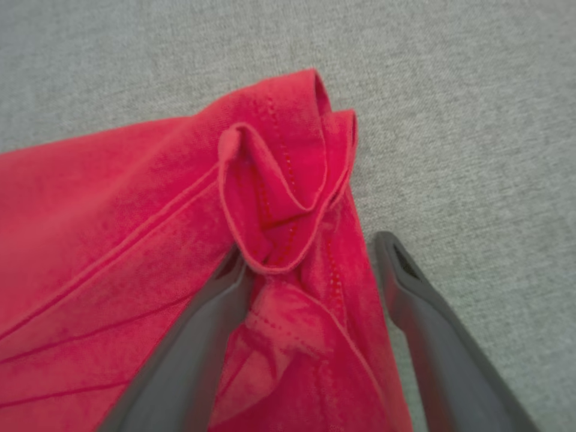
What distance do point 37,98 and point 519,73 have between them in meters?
0.191

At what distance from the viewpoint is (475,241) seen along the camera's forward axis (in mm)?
89

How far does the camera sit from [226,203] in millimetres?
86

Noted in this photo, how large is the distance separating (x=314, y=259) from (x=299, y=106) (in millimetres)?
48

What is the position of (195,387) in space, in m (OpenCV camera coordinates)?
(-0.019, 0.036, 0.062)

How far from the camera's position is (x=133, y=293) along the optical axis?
0.095 m

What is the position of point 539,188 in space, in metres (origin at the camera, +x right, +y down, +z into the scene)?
(0.081, -0.009, 0.090)

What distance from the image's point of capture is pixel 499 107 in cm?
9.7

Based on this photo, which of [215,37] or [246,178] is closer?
[246,178]

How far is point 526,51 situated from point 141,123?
0.144 metres

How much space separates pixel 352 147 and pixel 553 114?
7.1 cm

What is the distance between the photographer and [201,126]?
0.096 m

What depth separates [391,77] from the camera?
0.106 meters

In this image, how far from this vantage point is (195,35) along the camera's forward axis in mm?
123

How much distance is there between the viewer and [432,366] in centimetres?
6.3

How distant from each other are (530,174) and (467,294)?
0.148ft

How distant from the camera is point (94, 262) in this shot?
9.6 cm

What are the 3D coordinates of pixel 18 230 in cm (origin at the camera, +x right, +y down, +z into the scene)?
(-9.5, 0.5, 10.8)

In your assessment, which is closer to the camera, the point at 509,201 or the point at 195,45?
the point at 509,201

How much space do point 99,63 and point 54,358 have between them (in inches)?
4.50
